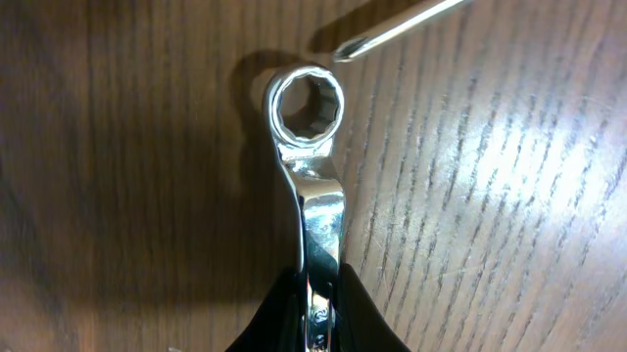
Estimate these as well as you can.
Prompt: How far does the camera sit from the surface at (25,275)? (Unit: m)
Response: 0.095 m

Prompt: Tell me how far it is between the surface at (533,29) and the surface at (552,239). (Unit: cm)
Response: 6.2 cm

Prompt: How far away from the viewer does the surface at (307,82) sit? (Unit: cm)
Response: 7.8 cm

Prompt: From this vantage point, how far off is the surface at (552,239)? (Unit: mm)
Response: 96 mm

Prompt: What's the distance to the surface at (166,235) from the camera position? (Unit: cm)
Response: 9.2 cm

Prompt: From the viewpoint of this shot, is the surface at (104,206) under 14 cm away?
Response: yes

